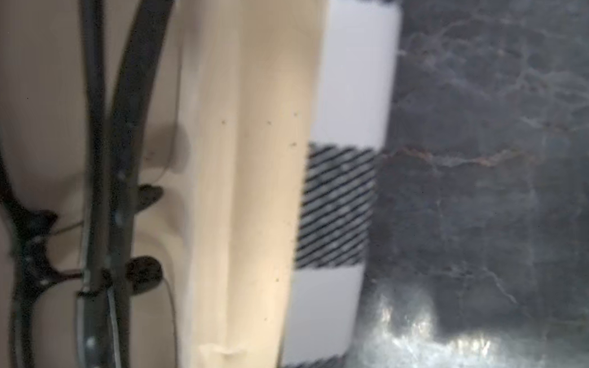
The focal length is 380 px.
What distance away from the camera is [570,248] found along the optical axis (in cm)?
8.2

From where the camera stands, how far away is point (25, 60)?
3.16 inches

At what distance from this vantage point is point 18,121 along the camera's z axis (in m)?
0.081

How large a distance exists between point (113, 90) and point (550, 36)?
0.091 meters

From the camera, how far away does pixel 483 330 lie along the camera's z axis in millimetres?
96

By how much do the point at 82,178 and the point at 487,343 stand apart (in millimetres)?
106

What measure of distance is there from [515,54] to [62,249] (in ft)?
0.334

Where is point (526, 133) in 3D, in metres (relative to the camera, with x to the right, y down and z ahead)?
(0.055, -0.012, 0.082)

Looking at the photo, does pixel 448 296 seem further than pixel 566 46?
Yes

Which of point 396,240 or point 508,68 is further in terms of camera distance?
point 396,240

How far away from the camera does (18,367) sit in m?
0.083

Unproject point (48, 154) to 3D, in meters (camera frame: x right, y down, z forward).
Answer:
(-0.044, -0.004, 0.085)

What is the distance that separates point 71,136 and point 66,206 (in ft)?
0.042

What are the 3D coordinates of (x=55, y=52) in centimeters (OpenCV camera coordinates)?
(-4.1, -2.1, 8.3)

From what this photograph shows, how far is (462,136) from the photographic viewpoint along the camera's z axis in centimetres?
8.8

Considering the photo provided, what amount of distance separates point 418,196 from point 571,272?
0.144 ft

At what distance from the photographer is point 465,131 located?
8.8 cm

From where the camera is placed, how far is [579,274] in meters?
0.082

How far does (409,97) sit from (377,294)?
0.053m

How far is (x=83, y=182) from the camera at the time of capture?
0.292ft
